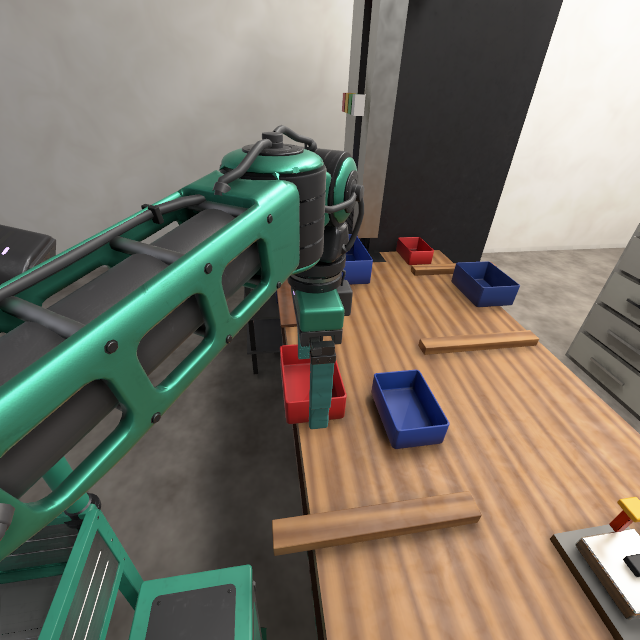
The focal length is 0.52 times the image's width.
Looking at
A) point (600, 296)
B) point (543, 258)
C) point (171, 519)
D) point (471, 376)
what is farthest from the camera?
point (543, 258)

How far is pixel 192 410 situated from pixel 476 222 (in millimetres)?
1842

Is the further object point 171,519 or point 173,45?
point 173,45

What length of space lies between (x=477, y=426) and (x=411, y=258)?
0.935m

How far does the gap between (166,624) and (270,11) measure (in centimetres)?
336.1

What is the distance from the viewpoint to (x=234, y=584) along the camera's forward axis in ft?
2.135

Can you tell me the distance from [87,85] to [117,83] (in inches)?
8.43

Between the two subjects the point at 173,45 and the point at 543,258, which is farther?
the point at 543,258

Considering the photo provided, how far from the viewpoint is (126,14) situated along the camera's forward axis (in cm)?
240.4

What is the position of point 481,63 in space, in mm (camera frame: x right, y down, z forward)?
(647, -1028, 1391)

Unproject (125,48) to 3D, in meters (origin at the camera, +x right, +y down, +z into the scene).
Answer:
(-1.402, -1.958, 2.503)

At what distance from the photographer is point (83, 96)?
8.587 ft

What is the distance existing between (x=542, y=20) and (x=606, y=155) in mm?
3062

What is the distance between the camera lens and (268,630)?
1.191m

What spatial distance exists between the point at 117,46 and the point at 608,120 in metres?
4.319

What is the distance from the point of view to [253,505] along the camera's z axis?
1.538 metres

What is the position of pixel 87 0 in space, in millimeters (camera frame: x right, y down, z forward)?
(-1565, -2151, 2336)

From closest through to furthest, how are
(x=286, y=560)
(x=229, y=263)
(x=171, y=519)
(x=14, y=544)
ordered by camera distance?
1. (x=14, y=544)
2. (x=229, y=263)
3. (x=286, y=560)
4. (x=171, y=519)

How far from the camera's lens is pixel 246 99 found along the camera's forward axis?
279.0 centimetres

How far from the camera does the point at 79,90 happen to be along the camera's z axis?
2594 mm

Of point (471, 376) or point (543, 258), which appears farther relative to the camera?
point (543, 258)

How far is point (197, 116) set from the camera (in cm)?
280.2

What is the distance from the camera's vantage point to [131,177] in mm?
2974
